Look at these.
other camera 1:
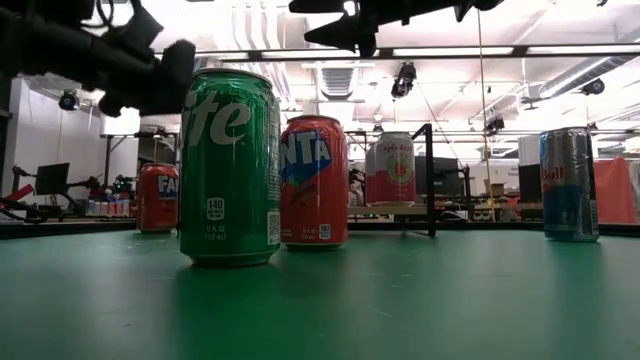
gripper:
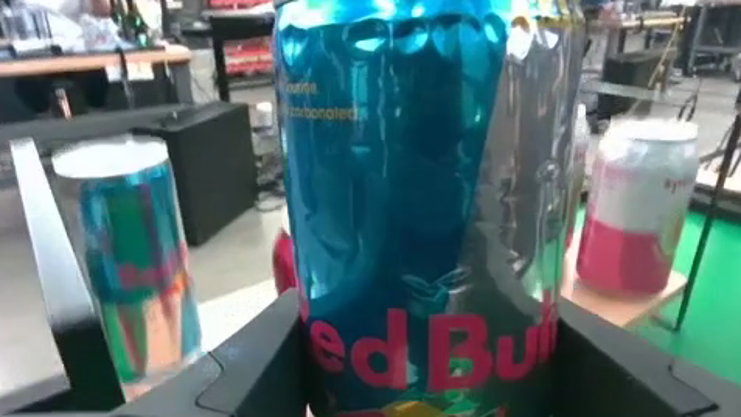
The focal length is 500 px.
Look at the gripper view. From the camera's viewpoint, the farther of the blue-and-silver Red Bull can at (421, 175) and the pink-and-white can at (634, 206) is the pink-and-white can.
